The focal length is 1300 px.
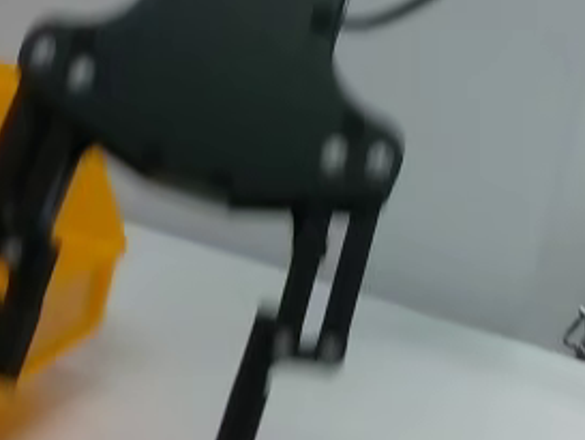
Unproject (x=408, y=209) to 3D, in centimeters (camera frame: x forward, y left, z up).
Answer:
(83.2, -7.3, 0.7)

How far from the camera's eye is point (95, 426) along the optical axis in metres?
0.51

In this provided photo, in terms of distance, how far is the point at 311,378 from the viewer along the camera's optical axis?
2.047ft

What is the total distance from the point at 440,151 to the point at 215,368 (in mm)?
276

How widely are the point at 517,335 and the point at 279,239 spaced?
0.16 m

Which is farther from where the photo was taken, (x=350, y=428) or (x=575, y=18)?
(x=575, y=18)

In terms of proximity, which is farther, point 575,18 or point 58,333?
point 575,18

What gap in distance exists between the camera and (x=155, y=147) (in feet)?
0.91

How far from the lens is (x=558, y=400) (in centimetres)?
68.7

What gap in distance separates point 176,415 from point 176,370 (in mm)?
56

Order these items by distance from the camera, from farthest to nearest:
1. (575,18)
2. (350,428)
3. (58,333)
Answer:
(575,18)
(350,428)
(58,333)

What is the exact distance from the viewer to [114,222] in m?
0.54

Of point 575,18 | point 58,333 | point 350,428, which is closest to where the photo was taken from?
point 58,333

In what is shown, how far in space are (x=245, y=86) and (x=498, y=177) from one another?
0.56 metres

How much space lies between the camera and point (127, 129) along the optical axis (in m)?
0.28

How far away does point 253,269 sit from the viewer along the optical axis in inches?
31.28

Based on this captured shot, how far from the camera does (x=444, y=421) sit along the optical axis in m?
0.61

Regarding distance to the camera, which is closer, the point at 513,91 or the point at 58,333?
the point at 58,333

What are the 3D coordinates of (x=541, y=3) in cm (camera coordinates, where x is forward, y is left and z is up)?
(79.8, -15.2, 13.3)

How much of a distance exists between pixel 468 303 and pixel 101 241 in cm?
35.6

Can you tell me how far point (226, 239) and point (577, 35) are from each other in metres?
0.26

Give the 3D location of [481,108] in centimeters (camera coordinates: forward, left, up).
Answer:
(81.4, -11.7, 7.0)

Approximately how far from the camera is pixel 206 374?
0.60 meters
